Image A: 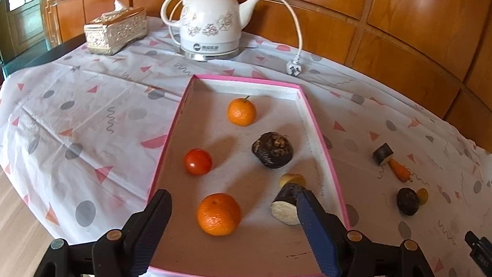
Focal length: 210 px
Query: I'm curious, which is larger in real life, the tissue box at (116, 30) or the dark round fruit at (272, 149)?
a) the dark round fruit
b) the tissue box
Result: b
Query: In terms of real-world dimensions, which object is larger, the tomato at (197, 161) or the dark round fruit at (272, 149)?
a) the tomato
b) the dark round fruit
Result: b
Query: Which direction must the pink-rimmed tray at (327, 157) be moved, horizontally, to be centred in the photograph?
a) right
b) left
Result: b
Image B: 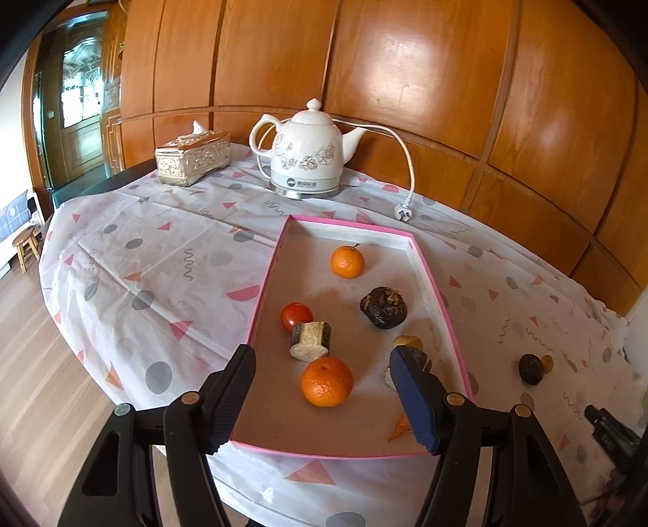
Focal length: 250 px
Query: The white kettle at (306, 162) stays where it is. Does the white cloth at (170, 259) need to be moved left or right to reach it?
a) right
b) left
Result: a
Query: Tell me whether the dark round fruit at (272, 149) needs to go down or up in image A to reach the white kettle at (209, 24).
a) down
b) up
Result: b
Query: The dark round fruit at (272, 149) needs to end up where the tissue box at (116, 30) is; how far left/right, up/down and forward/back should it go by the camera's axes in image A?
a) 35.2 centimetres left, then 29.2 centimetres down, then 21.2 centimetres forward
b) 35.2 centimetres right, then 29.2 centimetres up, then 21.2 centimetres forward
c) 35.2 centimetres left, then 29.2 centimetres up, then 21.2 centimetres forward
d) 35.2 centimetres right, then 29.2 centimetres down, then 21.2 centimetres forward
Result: c
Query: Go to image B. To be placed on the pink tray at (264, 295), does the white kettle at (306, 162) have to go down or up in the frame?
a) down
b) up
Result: a
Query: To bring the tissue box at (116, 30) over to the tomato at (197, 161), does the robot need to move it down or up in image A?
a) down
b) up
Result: a
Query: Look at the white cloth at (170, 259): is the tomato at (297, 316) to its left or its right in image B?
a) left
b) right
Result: b
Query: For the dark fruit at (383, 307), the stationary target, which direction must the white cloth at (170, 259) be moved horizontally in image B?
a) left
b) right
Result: b
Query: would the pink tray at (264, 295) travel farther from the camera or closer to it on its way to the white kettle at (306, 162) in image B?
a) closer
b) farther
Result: b
